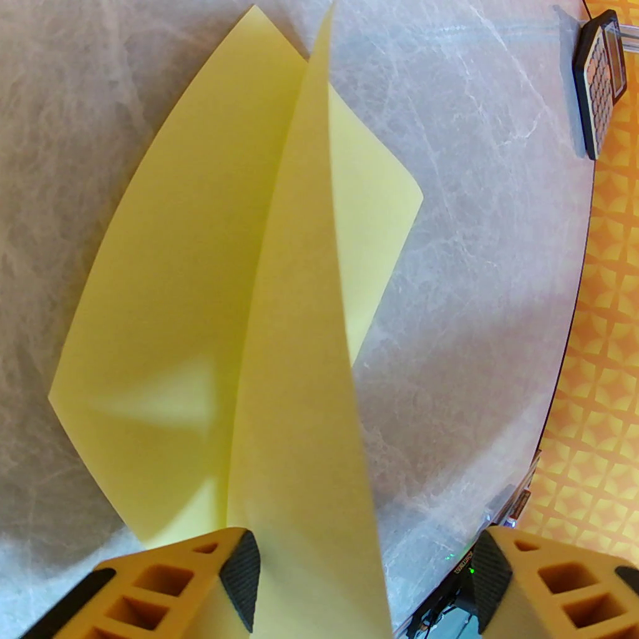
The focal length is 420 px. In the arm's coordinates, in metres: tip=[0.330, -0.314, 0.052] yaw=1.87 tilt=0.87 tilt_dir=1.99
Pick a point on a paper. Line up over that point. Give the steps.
Paper: at (173, 375)
Where the gripper would land: (279, 495)
Gap right in the picture ~ -0.011 m
Gap up in the picture ~ 0.032 m
Picture right, in the arm's axes = (cos(yaw), sin(yaw)) = (cos(1.87), sin(1.87)) = (-0.295, 0.956)
Picture up, in the arm's axes = (-sin(yaw), cos(yaw)) = (-0.956, -0.295)
Move = gap right * picture right + gap up * picture up = -0.011 * (-0.295, 0.956) + 0.032 * (-0.956, -0.295) = (-0.027, -0.020) m
Target = tip + move = (0.330, -0.314) + (-0.027, -0.020) = (0.303, -0.334) m
Distance to move = sqrt((-0.027)**2 + (-0.020)**2) = 0.034 m
Lined up already (within 0.02 m)? 0.034 >= 0.02, so no
